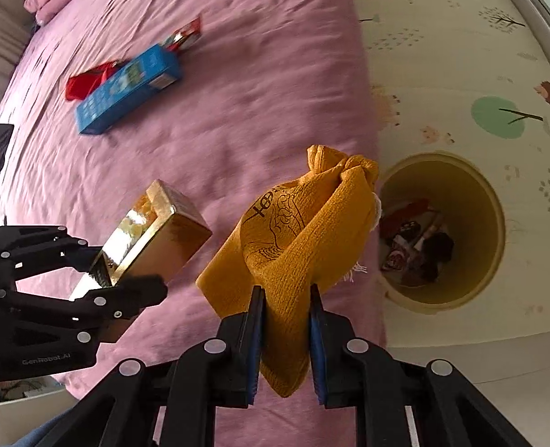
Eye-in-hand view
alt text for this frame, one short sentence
A black gripper holds an orange cloth item over a pink bedspread, next to a bin on a patterned floor mat.

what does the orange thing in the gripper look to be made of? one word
fabric

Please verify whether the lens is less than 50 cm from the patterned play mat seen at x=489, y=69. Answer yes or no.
No.

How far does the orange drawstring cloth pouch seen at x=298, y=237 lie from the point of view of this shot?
12.5 cm.

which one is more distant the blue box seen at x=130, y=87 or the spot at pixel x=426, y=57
The spot at pixel x=426, y=57.

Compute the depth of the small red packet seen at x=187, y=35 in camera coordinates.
30.4 cm.

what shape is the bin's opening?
round

